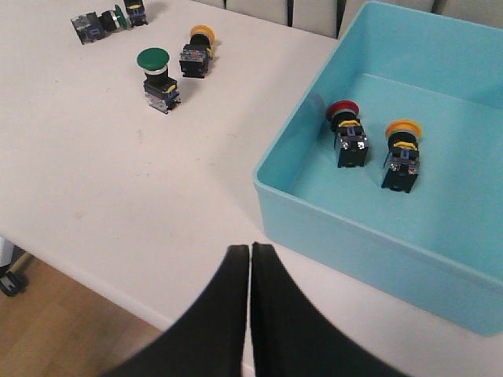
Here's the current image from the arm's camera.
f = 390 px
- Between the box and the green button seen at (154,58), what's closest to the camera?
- The box.
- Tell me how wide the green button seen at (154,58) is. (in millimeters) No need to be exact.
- 37 mm.
